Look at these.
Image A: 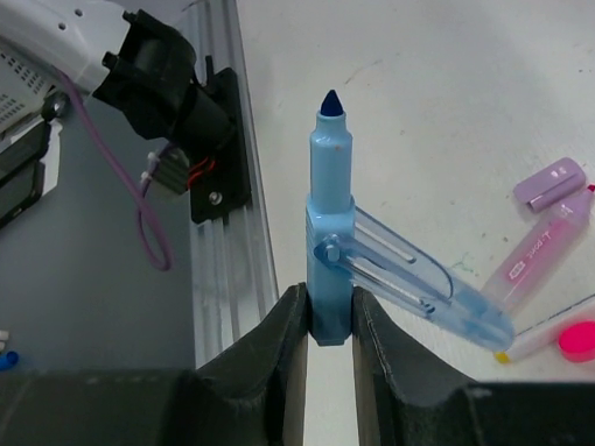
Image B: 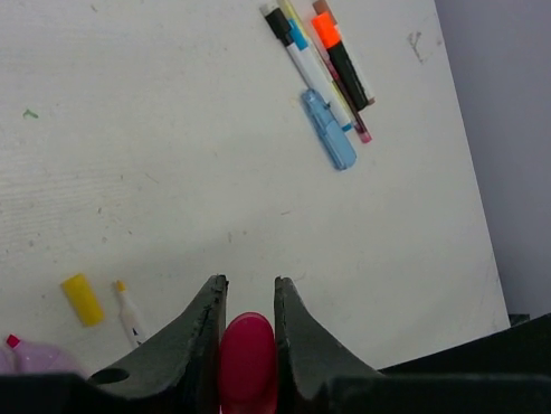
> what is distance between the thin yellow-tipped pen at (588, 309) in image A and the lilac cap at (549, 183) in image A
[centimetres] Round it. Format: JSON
{"value_cm": 8}
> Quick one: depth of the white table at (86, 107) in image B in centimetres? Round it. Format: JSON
{"value_cm": 28}
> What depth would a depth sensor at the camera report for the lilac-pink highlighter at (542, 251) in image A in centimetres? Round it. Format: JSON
{"value_cm": 28}
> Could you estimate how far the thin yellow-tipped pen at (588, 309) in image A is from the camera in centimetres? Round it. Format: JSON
{"value_cm": 26}
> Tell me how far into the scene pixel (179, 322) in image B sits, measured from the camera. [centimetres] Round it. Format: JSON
{"value_cm": 10}
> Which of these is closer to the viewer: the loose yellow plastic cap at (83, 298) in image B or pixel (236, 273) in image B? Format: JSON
{"value": "loose yellow plastic cap at (83, 298) in image B"}
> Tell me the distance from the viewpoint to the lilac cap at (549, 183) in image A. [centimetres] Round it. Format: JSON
{"value_cm": 29}
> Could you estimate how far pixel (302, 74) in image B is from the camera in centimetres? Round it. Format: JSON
{"value_cm": 42}
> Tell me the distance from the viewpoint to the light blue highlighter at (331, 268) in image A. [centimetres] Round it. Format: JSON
{"value_cm": 12}
